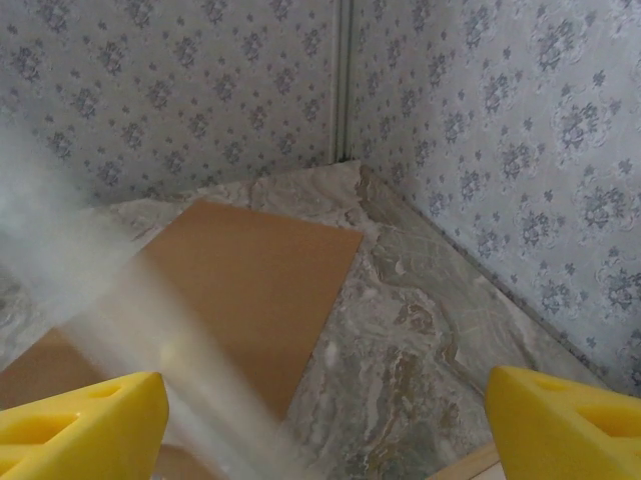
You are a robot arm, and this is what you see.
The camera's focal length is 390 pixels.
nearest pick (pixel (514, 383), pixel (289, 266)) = pixel (514, 383)
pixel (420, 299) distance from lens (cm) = 51.4
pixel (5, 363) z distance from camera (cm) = 42.7
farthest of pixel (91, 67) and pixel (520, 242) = pixel (91, 67)
